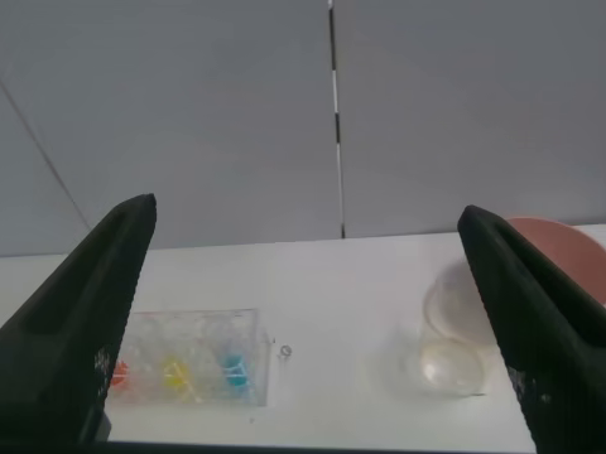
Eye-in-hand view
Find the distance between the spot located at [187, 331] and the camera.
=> It's roughly 464 mm from the lens.
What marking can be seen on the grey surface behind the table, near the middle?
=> A thin vertical line, partly light and partly dark, runs down it like a seam between two panels.
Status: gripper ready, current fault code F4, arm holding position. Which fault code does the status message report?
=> The status message reports fault code F4.
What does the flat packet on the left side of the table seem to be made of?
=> It seems to be made of clear plastic.
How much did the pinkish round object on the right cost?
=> Can't tell from the photo.
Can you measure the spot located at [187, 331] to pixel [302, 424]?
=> Roughly 164 mm.
